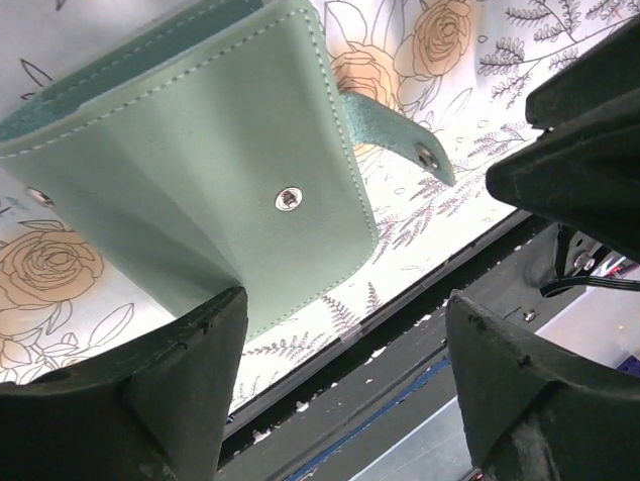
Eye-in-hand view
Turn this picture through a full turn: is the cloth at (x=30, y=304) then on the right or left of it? Left.
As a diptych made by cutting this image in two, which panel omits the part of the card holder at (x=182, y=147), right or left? Right.
